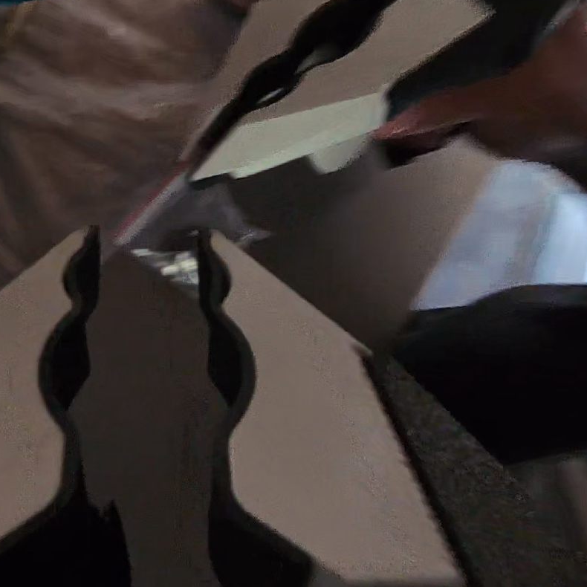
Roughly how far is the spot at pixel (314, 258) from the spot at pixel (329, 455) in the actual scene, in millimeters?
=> roughly 204 millimeters
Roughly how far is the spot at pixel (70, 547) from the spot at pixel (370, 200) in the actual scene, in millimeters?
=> roughly 288 millimeters
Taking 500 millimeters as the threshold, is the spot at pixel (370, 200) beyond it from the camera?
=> nope
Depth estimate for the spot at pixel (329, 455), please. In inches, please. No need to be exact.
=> roughly 3 inches
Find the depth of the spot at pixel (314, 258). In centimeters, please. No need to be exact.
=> roughly 28 centimeters
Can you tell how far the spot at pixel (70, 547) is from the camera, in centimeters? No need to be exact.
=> roughly 7 centimeters
